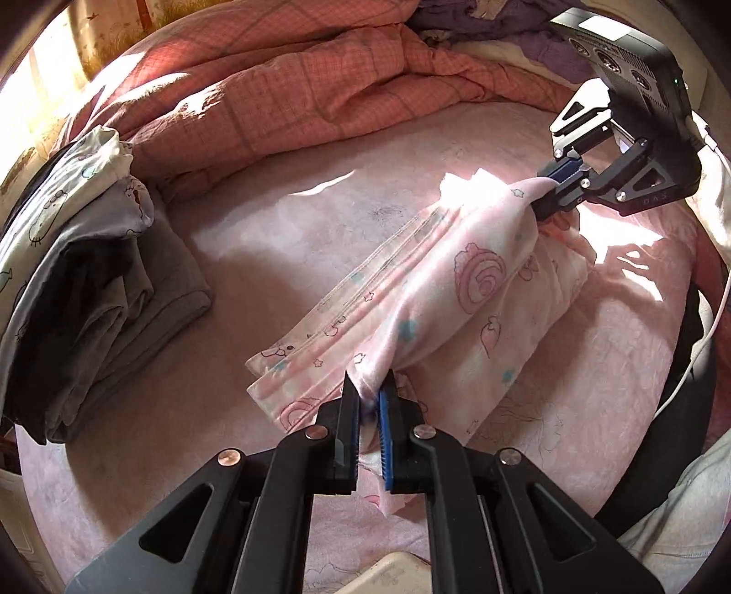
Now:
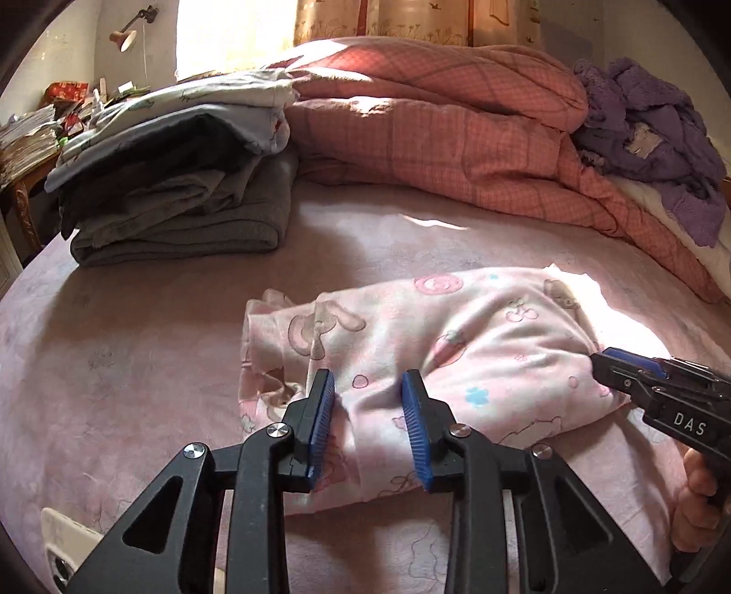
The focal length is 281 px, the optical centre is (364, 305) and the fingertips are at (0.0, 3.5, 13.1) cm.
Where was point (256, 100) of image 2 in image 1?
[100, 187]
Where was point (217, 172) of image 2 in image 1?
[117, 283]
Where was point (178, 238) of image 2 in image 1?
[128, 356]
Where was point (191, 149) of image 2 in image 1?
[82, 284]
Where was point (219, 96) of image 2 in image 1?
[65, 212]
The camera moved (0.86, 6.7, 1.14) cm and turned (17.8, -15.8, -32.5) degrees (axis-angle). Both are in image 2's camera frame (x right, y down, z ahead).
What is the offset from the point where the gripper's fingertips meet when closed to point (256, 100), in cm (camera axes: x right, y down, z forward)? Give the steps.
In image 1: (100, 187)
Lens distortion: too large to triangulate
Estimated depth ≈ 19.5 cm
Right of the camera ≈ -10.0 cm
Down from the camera ≈ -19.0 cm
From the fingertips = (right, down, depth) − fingertips = (-10.0, -19.0, 19.5) − (0.0, 3.5, 13.1) = (-10.0, -22.5, 6.4) cm
Between the fingers? no
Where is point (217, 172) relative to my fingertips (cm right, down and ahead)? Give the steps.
In image 1: (117, 283)
Lens distortion: too large to triangulate
Estimated depth ≈ 21.2 cm
Right of the camera ≈ -13.5 cm
Down from the camera ≈ -12.2 cm
From the fingertips = (right, down, depth) − fingertips = (-13.5, -12.2, 21.2) − (0.0, 3.5, 13.1) = (-13.5, -15.7, 8.1) cm
Between the fingers? no
